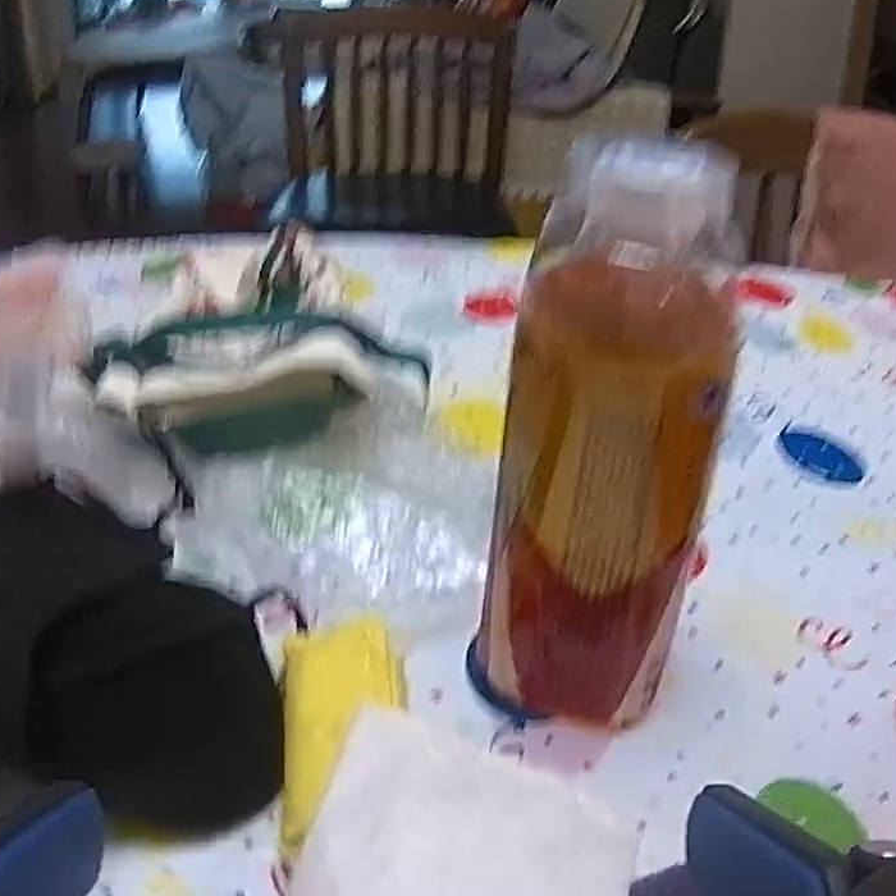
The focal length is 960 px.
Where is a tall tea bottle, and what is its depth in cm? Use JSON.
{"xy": [624, 342], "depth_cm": 23.4}
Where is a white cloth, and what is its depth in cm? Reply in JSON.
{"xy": [453, 880], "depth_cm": 22.2}
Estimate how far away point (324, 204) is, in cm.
157.9
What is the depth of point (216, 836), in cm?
27.5
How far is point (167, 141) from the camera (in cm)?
321.7
